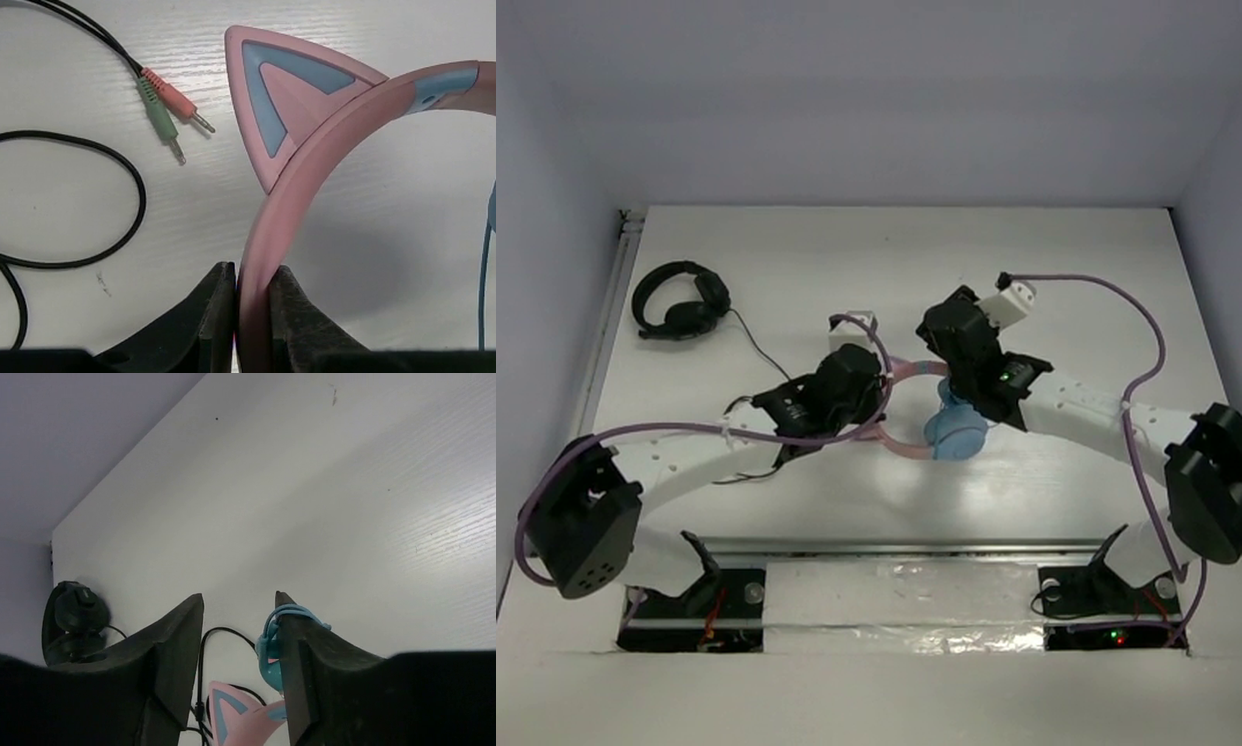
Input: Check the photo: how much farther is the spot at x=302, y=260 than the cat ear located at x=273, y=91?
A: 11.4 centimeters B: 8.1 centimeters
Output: A: 11.4 centimeters
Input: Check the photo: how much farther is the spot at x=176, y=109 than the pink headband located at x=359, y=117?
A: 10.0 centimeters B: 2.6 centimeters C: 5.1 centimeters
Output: A: 10.0 centimeters
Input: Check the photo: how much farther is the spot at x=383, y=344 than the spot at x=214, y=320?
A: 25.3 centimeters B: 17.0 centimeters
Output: B: 17.0 centimeters
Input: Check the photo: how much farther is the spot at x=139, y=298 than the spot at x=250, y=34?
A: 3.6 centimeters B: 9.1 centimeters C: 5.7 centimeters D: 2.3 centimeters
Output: B: 9.1 centimeters
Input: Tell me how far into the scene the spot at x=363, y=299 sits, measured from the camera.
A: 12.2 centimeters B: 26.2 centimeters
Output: B: 26.2 centimeters
